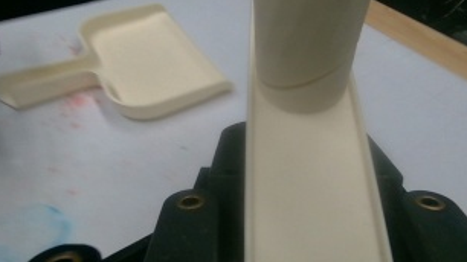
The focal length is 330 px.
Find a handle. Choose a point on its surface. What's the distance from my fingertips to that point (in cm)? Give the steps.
Where the fingertips would meet: at (290, 165), depth ≈ 11.2 cm
Handle: at (28, 87), depth ≈ 27.9 cm
Ahead = object depth - fingertip depth = 27.9 - 11.2 = 16.7 cm
Right of the fingertips ≈ -20.9 cm
Down from the fingertips ≈ -5.4 cm
Distance = sqrt(ahead^2 + right^2 + down^2) = sqrt(16.7^2 + (-20.9)^2 + (-5.4)^2) = 27.3 cm
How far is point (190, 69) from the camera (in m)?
0.326
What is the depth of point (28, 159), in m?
0.249
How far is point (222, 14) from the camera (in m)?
0.404
